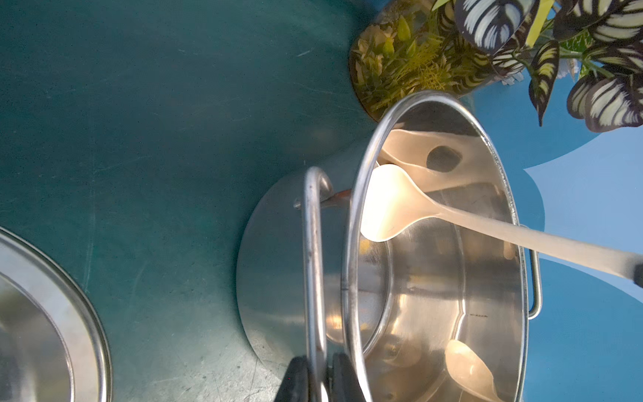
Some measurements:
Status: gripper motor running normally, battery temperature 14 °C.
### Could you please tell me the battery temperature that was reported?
14 °C

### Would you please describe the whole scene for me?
A shiny metal cooking vessel with handles sits on a dark teal surface, with a pale, long-handled utensil at its opening. Leafy plants are in the upper right against a blue backdrop, and part of a round metal object shows at the lower left. Dark gripper tips are visible at the bottom edge, by one of the handles.

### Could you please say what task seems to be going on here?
Gripping the metal vessel's handle, it seems

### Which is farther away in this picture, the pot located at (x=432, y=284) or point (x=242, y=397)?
My answer is the pot located at (x=432, y=284).

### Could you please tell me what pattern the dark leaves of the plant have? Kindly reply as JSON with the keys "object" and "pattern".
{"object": "plant leaves", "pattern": "pale stripes or veins on a dark background"}

